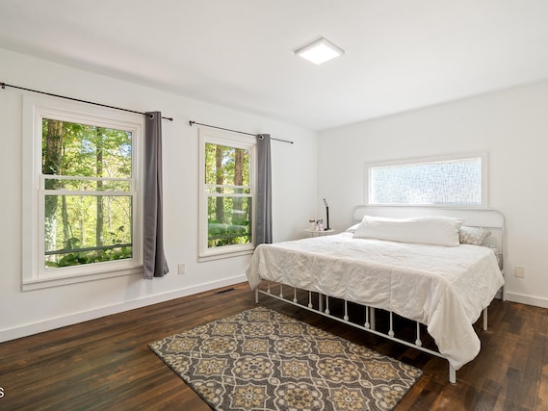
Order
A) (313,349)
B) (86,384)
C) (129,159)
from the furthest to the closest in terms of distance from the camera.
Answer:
(129,159) → (313,349) → (86,384)

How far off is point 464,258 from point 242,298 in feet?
7.59

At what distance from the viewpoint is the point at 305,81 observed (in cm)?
307

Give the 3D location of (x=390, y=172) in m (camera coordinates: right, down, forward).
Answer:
(1.74, -0.49, 4.29)

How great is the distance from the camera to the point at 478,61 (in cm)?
257

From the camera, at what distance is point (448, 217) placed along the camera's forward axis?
3.60 meters

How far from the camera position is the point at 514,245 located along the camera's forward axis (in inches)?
126

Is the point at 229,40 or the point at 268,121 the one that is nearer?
the point at 229,40

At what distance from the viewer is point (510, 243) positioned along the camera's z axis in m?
3.21

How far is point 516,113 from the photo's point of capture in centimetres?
316

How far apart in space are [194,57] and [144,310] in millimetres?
2569

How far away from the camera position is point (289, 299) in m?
3.32

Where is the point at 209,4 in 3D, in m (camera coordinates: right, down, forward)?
(-0.42, -1.30, 1.89)

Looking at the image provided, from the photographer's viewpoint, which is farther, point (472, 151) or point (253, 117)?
point (253, 117)

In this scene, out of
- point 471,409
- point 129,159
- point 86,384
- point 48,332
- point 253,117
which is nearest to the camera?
point 471,409

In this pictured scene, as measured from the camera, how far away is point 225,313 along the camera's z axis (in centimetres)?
298

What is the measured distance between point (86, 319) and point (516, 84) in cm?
504

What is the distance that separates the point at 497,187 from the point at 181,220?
12.2ft

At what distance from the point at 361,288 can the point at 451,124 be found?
8.85ft

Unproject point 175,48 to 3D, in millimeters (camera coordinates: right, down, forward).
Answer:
(-816, -1309, 2436)

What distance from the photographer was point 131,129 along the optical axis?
3.19 meters

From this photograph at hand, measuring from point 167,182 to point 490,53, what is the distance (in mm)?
3397

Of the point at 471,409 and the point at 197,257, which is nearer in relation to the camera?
the point at 471,409
